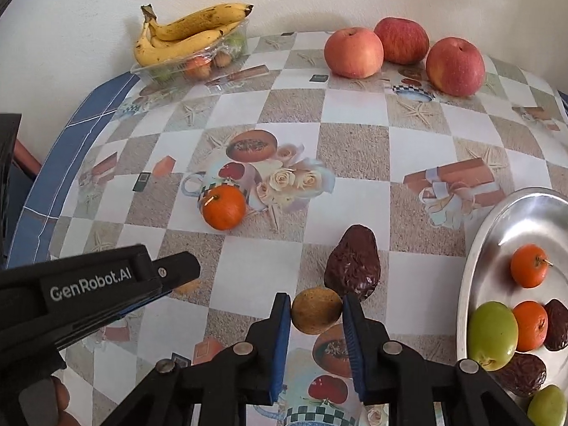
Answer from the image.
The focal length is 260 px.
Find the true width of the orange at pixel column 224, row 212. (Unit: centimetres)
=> roughly 3.6cm
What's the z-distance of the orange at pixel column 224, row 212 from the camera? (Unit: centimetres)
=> roughly 18.5cm
